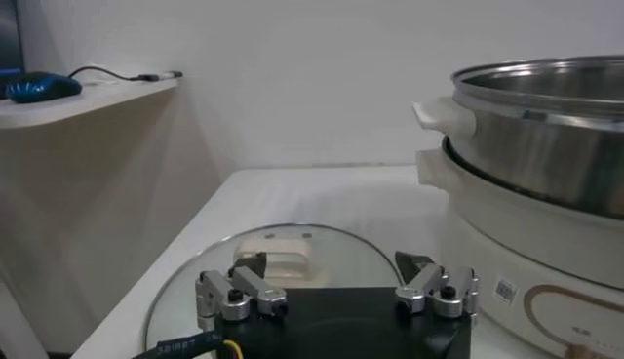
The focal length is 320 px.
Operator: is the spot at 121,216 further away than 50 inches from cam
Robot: no
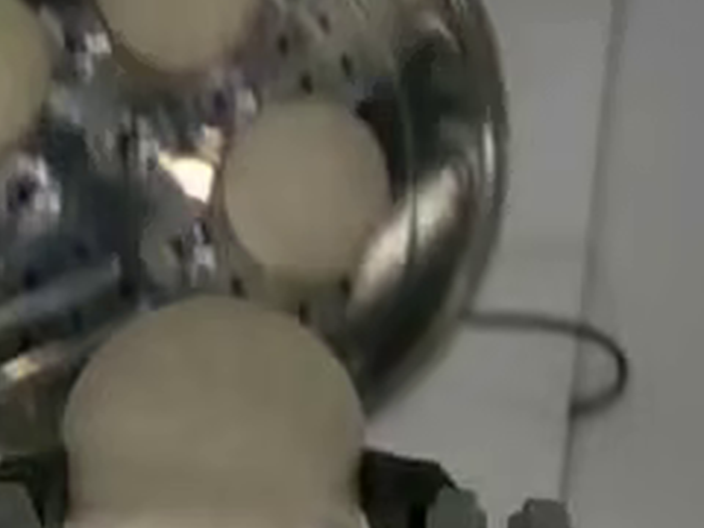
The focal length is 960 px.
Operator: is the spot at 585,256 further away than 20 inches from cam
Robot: yes
